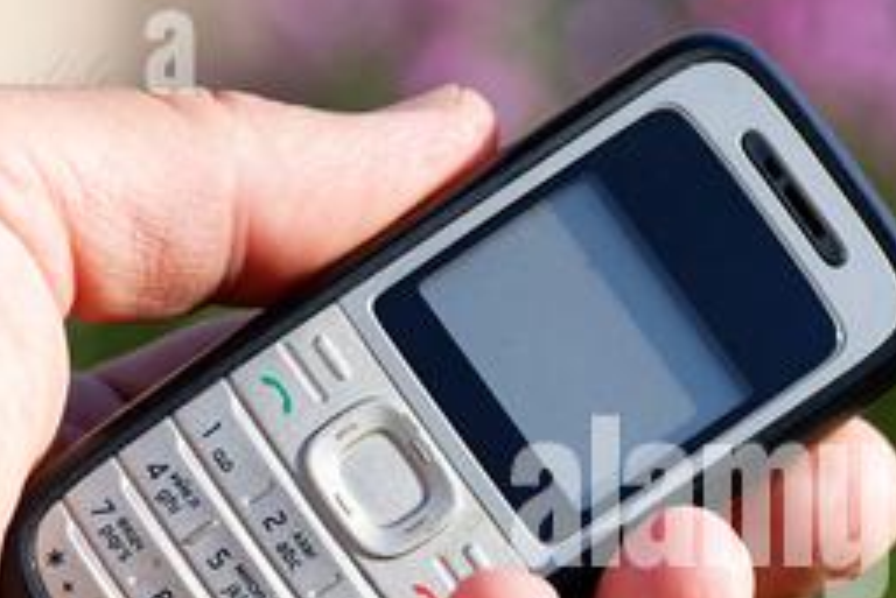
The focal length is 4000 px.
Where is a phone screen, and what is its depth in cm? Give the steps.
Pixel: (610, 316)
Opposite edges: (432, 393), (782, 243)
Size in the image = sqrt((782 - 432)**2 + (393 - 243)**2) = 381 px
Real size ~ 4.0 cm
Depth = focal length * real size / size in the image = 4000 * 4.0 / 381 = 42.0 cm
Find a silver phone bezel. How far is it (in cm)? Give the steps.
Pixel: (726, 131)
Opposite edges: (425, 424), (838, 187)
Size in the image = sqrt((838 - 425)**2 + (424 - 187)**2) = 476 px
Real size ~ 4.9 cm
Depth = focal length * real size / size in the image = 4000 * 4.9 / 476 = 41.2 cm
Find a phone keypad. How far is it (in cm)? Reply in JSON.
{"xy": [253, 561], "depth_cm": 40.9}
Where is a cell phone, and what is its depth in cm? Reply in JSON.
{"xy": [439, 414], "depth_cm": 41.4}
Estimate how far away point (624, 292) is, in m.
0.42
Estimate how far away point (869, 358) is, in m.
0.41
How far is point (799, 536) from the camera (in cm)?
41.7
